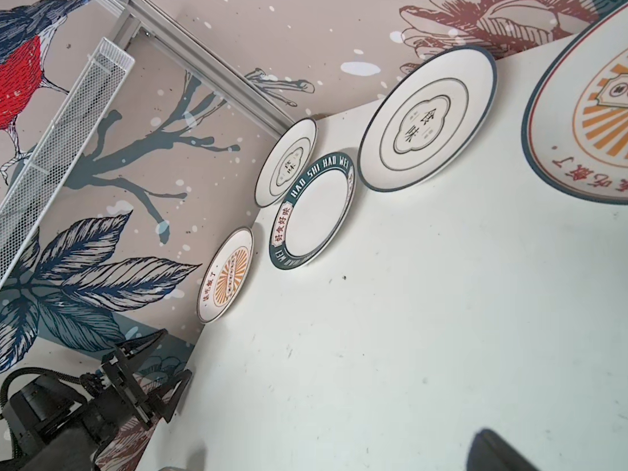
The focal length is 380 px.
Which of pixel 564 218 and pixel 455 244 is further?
pixel 455 244

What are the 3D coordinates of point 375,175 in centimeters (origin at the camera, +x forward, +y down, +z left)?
(48.0, -6.9, -7.3)

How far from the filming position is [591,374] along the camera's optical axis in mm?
243

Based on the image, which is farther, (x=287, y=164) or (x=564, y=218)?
(x=287, y=164)

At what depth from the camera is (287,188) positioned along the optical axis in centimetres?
64.1

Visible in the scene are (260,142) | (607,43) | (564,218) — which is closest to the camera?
(564,218)

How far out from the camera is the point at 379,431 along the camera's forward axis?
32.9 centimetres

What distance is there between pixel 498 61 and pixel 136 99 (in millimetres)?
577

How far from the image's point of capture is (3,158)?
573 millimetres

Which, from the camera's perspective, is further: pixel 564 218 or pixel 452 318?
pixel 452 318

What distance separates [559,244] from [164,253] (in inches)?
24.79

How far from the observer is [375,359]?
0.37m

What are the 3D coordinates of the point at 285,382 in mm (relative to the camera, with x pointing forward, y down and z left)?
(448, 159, 35)

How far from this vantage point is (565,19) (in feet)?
1.23

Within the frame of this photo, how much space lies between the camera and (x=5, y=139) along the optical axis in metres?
0.57

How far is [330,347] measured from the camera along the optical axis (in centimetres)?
41.8

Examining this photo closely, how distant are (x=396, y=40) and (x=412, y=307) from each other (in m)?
0.32

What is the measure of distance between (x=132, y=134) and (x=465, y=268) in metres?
0.60

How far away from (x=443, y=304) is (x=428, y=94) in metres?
0.26

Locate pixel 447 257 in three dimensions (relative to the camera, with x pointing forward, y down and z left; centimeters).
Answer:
(35.8, 1.8, -11.7)

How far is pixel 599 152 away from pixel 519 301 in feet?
0.38

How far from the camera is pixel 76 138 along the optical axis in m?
0.58

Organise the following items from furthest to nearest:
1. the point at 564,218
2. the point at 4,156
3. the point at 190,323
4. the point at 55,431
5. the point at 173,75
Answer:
the point at 190,323
the point at 173,75
the point at 4,156
the point at 55,431
the point at 564,218
